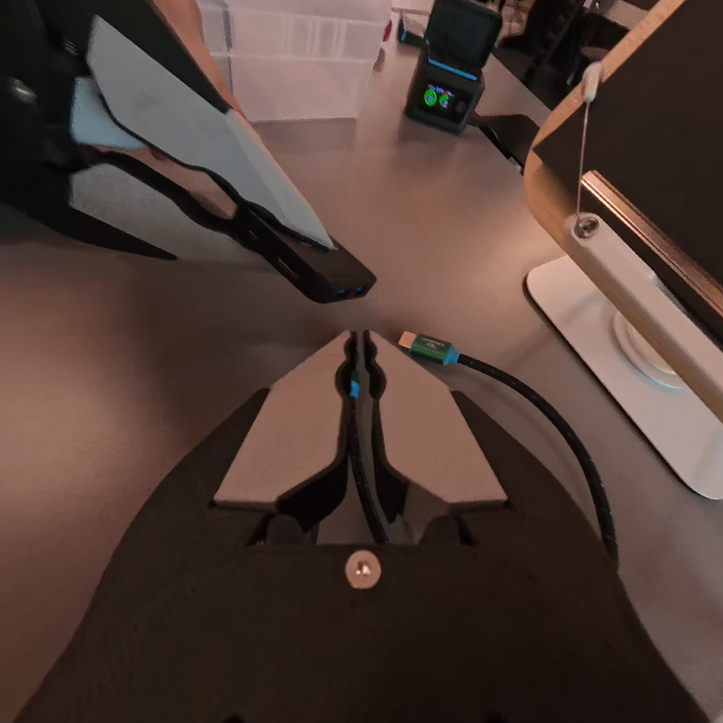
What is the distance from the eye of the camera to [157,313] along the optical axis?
0.631 feet

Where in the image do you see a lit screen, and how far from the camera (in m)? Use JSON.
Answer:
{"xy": [446, 90], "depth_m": 0.330}

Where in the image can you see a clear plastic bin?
(301, 58)

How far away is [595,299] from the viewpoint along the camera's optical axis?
0.29m

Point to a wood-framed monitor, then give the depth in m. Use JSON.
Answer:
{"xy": [645, 117], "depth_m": 0.162}

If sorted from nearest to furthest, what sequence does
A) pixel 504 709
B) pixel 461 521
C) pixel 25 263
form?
pixel 504 709, pixel 461 521, pixel 25 263

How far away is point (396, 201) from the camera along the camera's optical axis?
293 mm

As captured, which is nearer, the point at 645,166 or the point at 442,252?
the point at 645,166

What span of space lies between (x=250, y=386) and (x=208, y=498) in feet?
0.42

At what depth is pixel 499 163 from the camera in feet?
1.20

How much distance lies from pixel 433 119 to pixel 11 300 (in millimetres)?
418

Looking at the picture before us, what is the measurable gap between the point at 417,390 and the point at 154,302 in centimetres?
18.6

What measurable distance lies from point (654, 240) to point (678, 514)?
0.19 m

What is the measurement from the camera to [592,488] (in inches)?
7.30

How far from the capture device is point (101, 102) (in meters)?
0.12

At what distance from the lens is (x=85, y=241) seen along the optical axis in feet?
0.43

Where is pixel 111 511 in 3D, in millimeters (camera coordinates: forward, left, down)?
(146, 120, 72)

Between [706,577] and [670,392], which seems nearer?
[706,577]

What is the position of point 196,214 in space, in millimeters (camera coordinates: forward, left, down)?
(138, 75, -67)

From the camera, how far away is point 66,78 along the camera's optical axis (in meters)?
0.11
